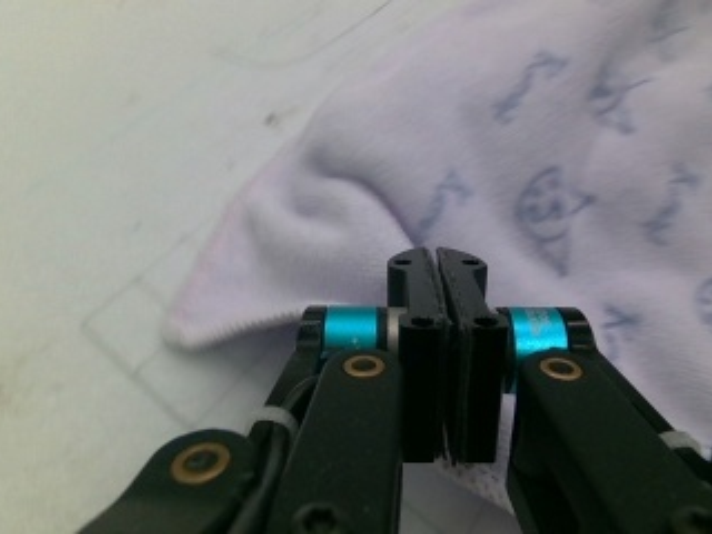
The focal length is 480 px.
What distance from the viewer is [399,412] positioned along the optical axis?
0.06 m

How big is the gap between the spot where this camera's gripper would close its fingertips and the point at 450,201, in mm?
35

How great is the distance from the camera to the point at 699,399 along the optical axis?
0.361 feet

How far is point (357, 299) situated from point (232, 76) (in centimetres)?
13.1

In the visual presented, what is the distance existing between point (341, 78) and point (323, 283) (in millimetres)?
114

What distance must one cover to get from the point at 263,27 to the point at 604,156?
0.517 feet

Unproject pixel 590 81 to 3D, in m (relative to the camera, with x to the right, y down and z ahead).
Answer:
(0.082, -0.065, 0.164)

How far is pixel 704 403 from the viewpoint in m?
0.11

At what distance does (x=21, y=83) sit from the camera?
0.20m

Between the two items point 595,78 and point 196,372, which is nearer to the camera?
point 196,372

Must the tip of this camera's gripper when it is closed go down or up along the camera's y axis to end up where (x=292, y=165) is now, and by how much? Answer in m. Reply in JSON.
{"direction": "up", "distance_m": 0.038}

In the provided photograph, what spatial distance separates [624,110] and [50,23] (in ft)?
0.81

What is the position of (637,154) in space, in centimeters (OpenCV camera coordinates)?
(9.7, -3.9, 16.0)

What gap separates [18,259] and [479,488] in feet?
0.50

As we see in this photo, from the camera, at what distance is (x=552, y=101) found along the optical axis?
0.15 meters

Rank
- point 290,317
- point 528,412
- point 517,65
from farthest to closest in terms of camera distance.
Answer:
point 517,65 > point 290,317 > point 528,412

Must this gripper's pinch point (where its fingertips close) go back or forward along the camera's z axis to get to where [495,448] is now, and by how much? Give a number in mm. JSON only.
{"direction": "back", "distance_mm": 31}

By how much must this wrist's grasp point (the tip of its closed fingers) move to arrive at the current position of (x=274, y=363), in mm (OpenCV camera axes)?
(-38, 18, 16)

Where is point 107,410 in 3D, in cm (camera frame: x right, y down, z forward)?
(-6.5, 3.8, 13.1)

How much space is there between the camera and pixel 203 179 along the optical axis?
0.571 ft

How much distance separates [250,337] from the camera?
0.13 m

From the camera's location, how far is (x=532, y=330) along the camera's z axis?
0.268 feet

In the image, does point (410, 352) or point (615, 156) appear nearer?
point (410, 352)

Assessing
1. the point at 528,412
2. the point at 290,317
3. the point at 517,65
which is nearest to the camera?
the point at 528,412

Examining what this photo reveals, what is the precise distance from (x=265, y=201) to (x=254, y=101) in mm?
70

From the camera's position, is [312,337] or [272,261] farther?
[272,261]

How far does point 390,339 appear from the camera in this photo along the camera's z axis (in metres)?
0.09
